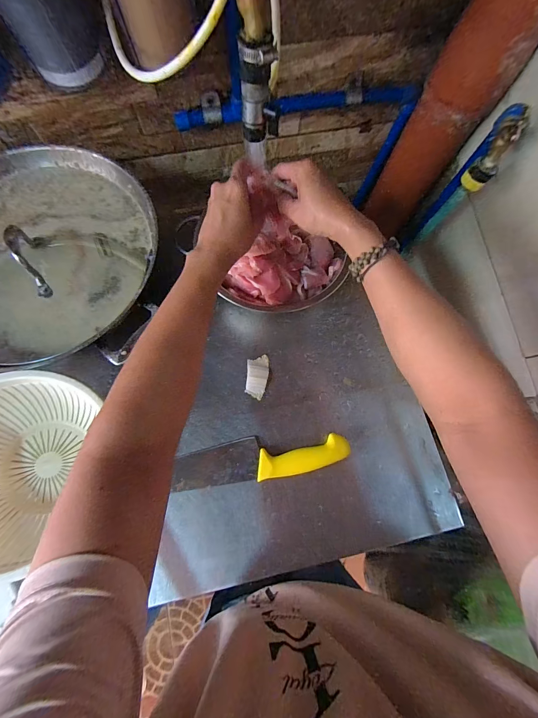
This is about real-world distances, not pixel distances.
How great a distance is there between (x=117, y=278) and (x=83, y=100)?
27.4 centimetres

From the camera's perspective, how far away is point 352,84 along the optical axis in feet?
1.618

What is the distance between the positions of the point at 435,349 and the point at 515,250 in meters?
0.373

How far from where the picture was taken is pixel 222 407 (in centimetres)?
45.3

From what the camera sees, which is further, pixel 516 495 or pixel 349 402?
pixel 349 402

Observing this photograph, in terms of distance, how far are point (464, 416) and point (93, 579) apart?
0.893 ft

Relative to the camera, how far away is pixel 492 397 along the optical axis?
0.228m

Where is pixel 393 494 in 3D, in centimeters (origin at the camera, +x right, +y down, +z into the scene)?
(17.2, 18.7, 42.0)

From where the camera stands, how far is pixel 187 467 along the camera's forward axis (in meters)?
0.418

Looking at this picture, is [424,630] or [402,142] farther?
[402,142]

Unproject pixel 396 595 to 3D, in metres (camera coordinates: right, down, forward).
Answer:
(0.243, 0.450, 0.577)

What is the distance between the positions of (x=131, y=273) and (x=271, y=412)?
29.2 centimetres

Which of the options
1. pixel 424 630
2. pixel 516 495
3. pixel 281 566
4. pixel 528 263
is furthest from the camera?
pixel 528 263

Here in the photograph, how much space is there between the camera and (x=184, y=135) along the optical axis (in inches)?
20.84

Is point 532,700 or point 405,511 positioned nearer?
point 532,700

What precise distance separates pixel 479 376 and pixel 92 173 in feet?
1.944

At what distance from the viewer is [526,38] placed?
1.210ft

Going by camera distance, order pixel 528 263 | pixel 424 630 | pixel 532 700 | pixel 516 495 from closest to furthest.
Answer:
pixel 532 700 < pixel 516 495 < pixel 424 630 < pixel 528 263

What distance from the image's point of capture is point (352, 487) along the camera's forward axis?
416 millimetres

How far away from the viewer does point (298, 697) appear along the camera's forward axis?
0.200 m

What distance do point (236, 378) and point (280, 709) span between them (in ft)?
1.107

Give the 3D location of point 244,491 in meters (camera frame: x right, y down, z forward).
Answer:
(-0.033, 0.180, 0.412)

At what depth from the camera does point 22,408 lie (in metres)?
0.397
